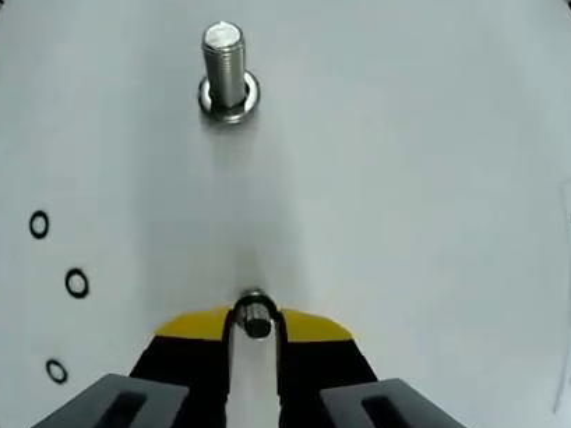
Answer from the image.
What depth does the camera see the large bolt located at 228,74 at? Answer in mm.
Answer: 122 mm
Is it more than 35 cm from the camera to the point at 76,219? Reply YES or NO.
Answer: NO
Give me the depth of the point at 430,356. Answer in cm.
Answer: 16.7 cm
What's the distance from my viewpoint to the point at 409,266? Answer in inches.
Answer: 6.8 in
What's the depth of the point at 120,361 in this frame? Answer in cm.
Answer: 14.1 cm
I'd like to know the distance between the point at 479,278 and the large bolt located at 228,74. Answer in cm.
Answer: 20.9 cm
